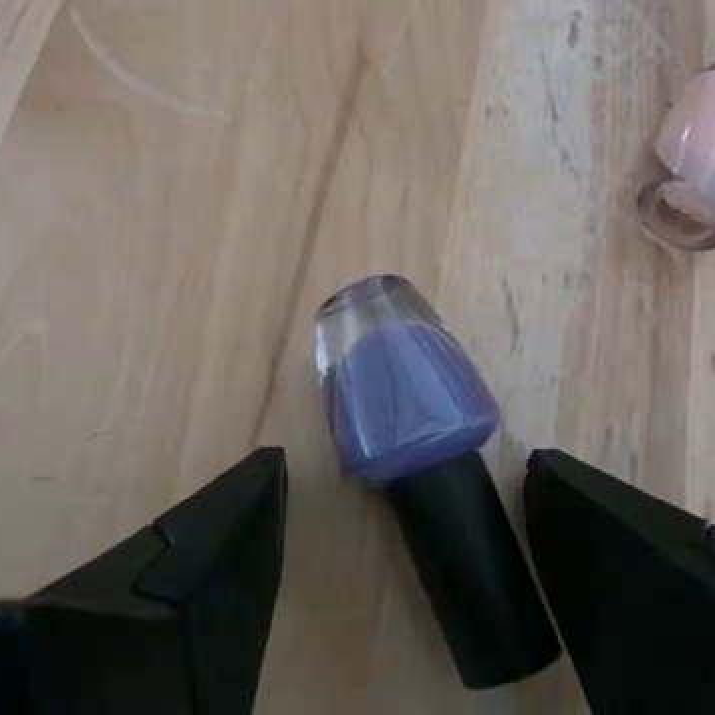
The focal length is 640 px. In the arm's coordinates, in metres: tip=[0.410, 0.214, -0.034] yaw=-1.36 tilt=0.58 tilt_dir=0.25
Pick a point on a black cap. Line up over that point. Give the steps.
Black cap: at (473, 578)
Where the gripper would land: (401, 469)
Gap right in the picture: about 0.010 m
Gap up in the picture: about -0.016 m
Picture right, in the arm's axes = (cos(yaw), sin(yaw)) = (cos(-1.36), sin(-1.36)) = (0.209, -0.978)
Picture up, in the arm's axes = (-sin(yaw), cos(yaw)) = (0.978, 0.209)
Move = gap right * picture right + gap up * picture up = 0.010 * (0.209, -0.978) + (-0.016) * (0.978, 0.209) = (-0.014, -0.013) m
Goal = tip + move = (0.410, 0.214) + (-0.014, -0.013) = (0.396, 0.201) m
Distance to move = sqrt((-0.014)^2 + (-0.013)^2) = 0.019 m
Lined up already (within 0.02 m)? 0.019 < 0.02, so yes
